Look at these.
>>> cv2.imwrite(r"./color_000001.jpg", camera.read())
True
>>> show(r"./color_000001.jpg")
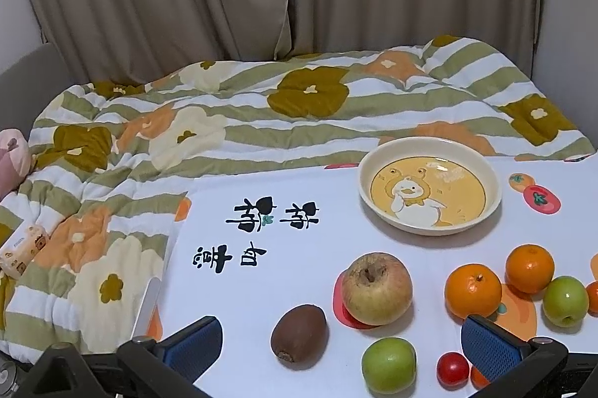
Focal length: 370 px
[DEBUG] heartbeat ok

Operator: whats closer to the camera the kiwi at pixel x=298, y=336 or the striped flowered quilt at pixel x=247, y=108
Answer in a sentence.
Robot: From the camera's viewpoint, the closer of the kiwi at pixel x=298, y=336 and the striped flowered quilt at pixel x=247, y=108 is the kiwi.
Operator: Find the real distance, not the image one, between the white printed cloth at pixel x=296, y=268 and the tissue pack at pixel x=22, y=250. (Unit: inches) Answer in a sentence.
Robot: A string stretched from the white printed cloth at pixel x=296, y=268 to the tissue pack at pixel x=22, y=250 would measure 30.1 inches.
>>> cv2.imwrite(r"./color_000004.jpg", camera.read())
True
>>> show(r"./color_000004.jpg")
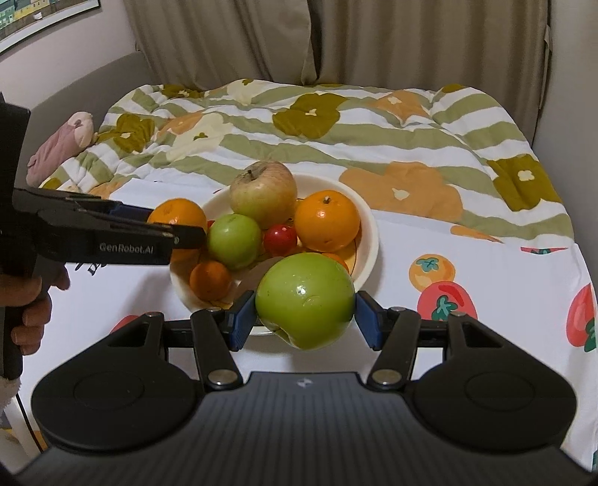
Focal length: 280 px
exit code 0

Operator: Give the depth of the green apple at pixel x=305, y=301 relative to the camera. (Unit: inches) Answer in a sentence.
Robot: The range from the camera to the green apple at pixel x=305, y=301 is 4.6 inches.
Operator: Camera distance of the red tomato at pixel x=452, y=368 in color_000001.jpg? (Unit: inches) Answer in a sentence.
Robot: Relative to the camera, the red tomato at pixel x=452, y=368 in color_000001.jpg sits at a depth of 12.5 inches.
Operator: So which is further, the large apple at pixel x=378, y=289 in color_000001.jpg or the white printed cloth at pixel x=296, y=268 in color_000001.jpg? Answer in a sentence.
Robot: Checking the large apple at pixel x=378, y=289 in color_000001.jpg against the white printed cloth at pixel x=296, y=268 in color_000001.jpg, the farther from the camera turns out to be the white printed cloth.
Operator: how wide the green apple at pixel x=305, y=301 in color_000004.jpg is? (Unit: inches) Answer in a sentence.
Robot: The real width of the green apple at pixel x=305, y=301 in color_000004.jpg is roughly 1.8 inches.
